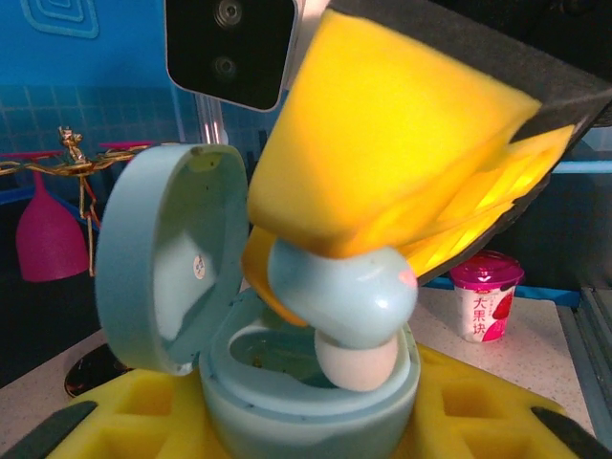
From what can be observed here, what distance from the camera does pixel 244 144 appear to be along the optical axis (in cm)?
84.4

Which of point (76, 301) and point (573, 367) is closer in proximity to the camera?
point (573, 367)

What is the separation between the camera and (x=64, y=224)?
501 millimetres

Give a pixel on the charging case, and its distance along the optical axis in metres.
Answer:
[288, 412], 0.053 metres

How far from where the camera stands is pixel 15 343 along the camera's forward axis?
53.0cm

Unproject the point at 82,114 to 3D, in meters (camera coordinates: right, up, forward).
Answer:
(-0.367, 0.188, 0.605)

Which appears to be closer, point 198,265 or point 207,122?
point 198,265

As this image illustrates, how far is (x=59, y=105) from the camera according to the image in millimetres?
573

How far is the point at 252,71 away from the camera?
0.426ft

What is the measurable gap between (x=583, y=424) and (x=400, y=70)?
0.47 m

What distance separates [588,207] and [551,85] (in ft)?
2.24

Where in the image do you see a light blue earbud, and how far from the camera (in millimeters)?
[344,292], 48 millimeters

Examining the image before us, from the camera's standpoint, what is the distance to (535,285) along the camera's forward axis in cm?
65.9

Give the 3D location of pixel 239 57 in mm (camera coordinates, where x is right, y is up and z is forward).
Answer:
(-23, 58, 126)

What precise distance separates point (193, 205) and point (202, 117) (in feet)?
2.70

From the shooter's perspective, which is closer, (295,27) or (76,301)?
(295,27)

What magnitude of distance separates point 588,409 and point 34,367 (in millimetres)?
727

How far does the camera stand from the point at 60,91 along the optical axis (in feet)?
1.88

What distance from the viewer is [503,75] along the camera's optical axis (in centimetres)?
4.8
